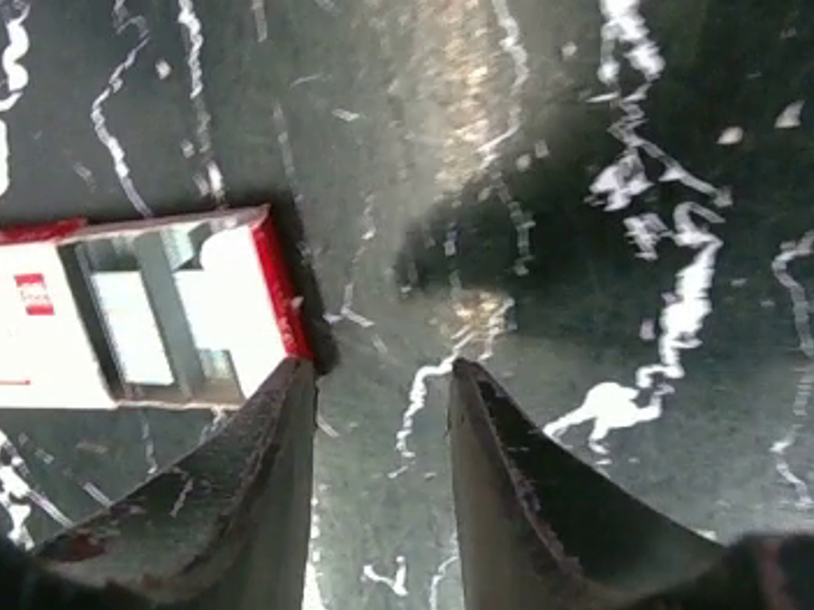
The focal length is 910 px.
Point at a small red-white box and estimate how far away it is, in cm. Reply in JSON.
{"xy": [172, 311], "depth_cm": 18.0}
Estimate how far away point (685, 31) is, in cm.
12.9
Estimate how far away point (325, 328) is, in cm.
17.7
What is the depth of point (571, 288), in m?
0.15
